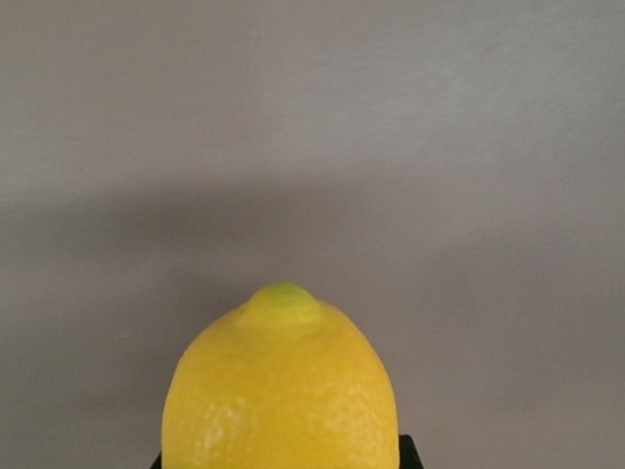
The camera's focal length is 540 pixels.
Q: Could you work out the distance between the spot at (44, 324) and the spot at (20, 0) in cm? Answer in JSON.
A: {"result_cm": 14.3}
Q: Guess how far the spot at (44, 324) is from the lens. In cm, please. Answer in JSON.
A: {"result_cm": 25.4}
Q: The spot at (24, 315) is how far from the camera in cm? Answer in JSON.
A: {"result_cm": 25.3}
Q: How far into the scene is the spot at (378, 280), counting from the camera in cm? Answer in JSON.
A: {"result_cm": 24.4}
